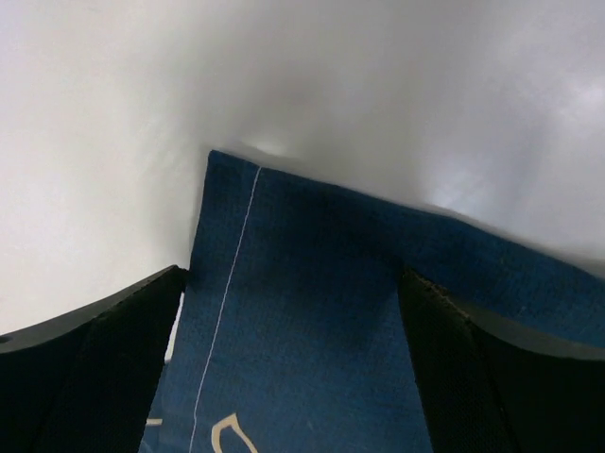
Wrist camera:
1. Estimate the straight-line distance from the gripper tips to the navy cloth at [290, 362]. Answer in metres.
Distance is 0.05 meters.
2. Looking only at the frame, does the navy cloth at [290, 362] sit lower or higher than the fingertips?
In the frame, the navy cloth at [290, 362] appears lower than the fingertips.
